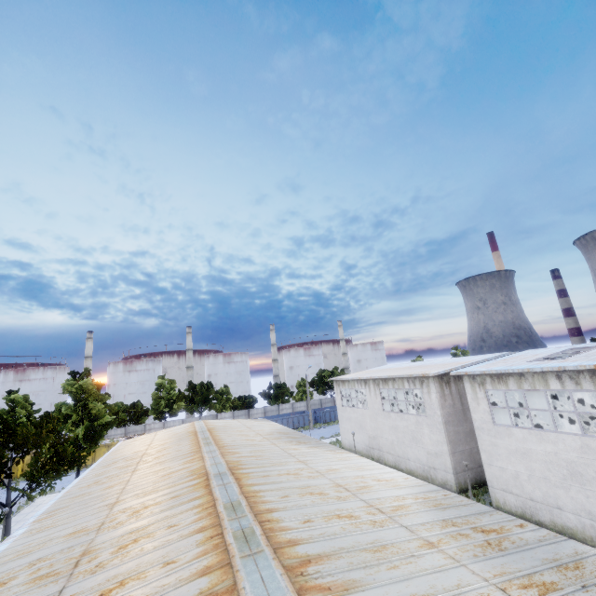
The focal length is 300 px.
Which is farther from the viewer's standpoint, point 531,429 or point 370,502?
point 531,429

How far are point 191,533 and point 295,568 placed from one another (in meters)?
3.22

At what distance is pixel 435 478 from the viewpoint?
72.2ft

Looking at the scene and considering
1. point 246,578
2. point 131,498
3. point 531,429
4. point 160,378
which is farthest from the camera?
point 160,378

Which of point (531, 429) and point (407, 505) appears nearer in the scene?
point (407, 505)

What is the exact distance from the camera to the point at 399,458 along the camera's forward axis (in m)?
25.7

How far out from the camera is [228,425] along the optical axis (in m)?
25.4

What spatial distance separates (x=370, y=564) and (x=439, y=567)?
1234 millimetres

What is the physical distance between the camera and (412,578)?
5082mm

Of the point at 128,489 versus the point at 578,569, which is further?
the point at 128,489

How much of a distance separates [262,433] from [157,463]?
754 centimetres

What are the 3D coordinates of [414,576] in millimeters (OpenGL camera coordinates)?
(2013, -4804, -5133)

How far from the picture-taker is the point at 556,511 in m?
14.8

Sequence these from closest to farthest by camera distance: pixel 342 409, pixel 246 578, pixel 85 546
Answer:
pixel 246 578
pixel 85 546
pixel 342 409

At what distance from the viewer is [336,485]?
32.4 feet

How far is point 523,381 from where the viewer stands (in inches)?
638

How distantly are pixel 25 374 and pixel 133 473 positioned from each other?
258 feet

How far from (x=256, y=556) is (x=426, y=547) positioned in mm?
3458

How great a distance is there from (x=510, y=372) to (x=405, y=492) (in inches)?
440

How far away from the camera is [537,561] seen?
5.63m

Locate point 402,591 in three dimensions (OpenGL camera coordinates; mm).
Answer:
(1671, -4687, -4754)

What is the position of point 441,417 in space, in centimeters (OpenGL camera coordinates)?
(1037, -862, -2147)

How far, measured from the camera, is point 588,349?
18422 millimetres
